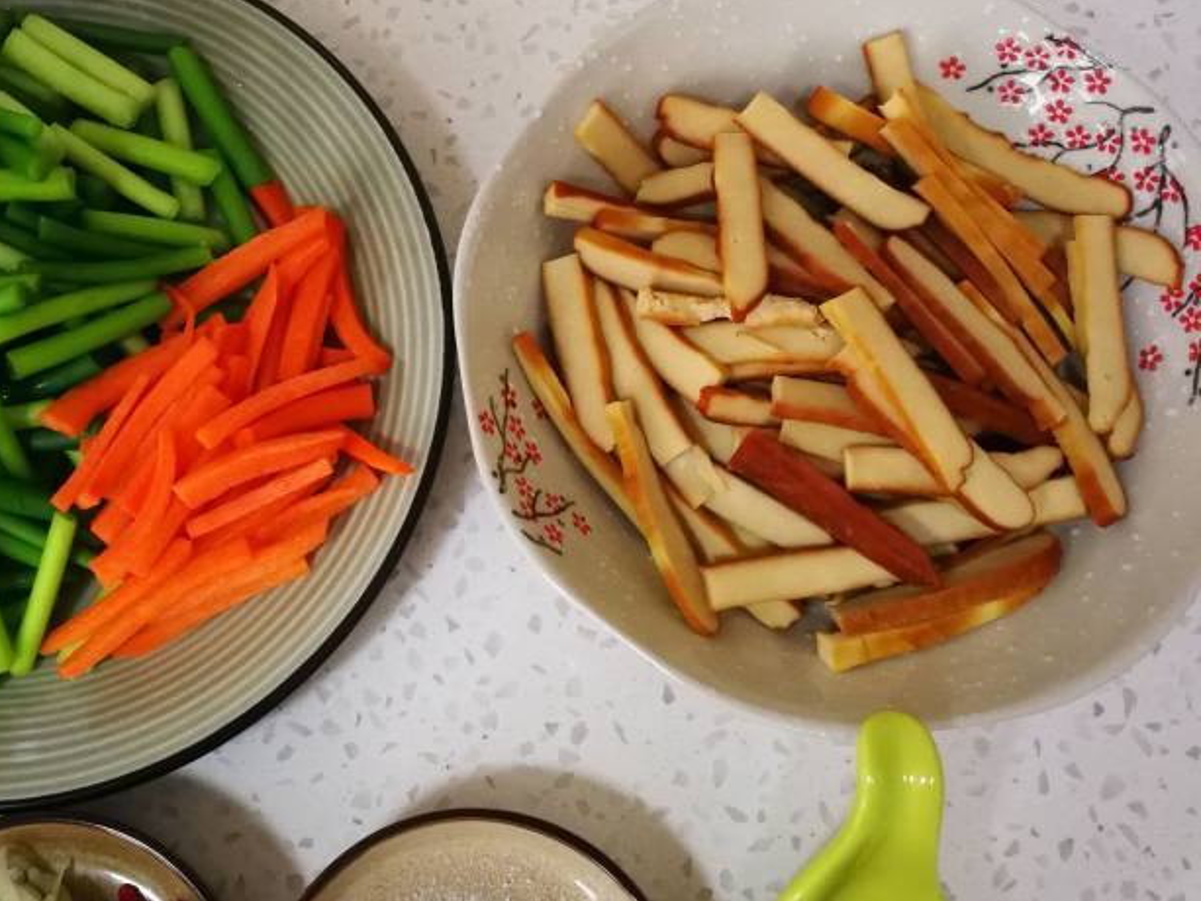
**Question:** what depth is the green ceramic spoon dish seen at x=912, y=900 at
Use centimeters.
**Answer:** 51.3 cm

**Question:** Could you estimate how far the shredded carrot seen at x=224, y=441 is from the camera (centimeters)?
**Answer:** 54.1 cm

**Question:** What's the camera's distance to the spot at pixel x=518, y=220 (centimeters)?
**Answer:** 52.1 cm

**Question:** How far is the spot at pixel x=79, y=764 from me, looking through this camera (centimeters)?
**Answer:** 54.0 cm

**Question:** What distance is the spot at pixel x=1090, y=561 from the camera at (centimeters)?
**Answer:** 51.9 cm

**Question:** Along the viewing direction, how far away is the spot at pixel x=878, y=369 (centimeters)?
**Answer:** 50.2 cm

